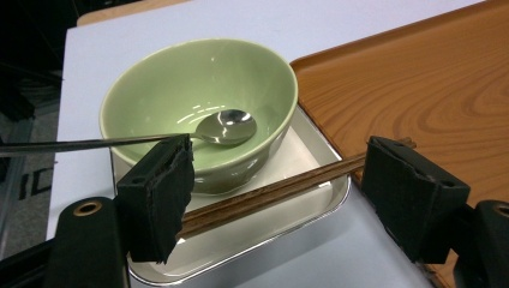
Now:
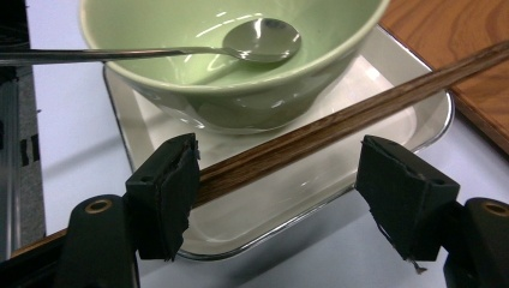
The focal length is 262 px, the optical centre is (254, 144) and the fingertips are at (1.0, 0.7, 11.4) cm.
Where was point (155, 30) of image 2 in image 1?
[148, 120]
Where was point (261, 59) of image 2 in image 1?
[223, 142]
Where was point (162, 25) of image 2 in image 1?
[154, 116]
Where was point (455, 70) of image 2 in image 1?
[353, 161]
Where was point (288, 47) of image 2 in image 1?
[245, 133]
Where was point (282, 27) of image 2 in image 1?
[243, 118]
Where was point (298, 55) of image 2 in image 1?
[252, 139]
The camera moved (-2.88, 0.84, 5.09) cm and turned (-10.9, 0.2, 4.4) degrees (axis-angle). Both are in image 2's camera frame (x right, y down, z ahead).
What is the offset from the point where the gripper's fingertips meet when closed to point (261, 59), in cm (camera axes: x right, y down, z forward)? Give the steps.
In image 1: (223, 142)
Lens distortion: small
Corrected for the turn = (223, 142) rotated by (10.9, -0.2, -4.4) degrees = (219, 94)
Shift in x = 219 - 261 = -42 px
Pixels from centre = 219 - 254 = -35 px
Depth = (focal length * move right - pixels from centre * move ahead) / shift = (262 * (-2.88) - (-35) * 5.09) / (-42) = (-754.56 - (-178.15)) / (-42) = -576.41 / (-42) = 13.7 cm
Right of the camera = (x - centre x) * depth / focal length = (261 - 254) * 13.7 / 262 = 0.4 cm
Down from the camera = (y - centre y) * depth / focal length = (59 - 144) * 13.7 / 262 = -4.4 cm
From the fingertips = (right, down, depth) - fingertips = (0.4, -4.4, 13.7) - (1.0, 0.7, 11.4) = (-0.6, -5.1, 2.3) cm
Between the fingers? no
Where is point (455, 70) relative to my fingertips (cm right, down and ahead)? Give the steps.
In image 1: (353, 161)
Lens distortion: small
Corrected for the turn = (353, 161) rotated by (10.9, -0.2, -4.4) degrees = (352, 103)
Shift in x = 352 - 455 = -103 px
Pixels from centre = 352 - 254 = 98 px
Depth = (focal length * move right - pixels from centre * move ahead) / shift = (262 * (-2.88) - 98 * 5.09) / (-103) = (-754.56 - 498.82) / (-103) = -1253.38 / (-103) = 12.2 cm
Right of the camera = (x - centre x) * depth / focal length = (455 - 254) * 12.2 / 262 = 9.4 cm
Down from the camera = (y - centre y) * depth / focal length = (70 - 144) * 12.2 / 262 = -3.4 cm
From the fingertips = (right, down, depth) - fingertips = (9.4, -3.4, 12.2) - (1.0, 0.7, 11.4) = (8.4, -4.1, 0.8) cm
Between the fingers? no
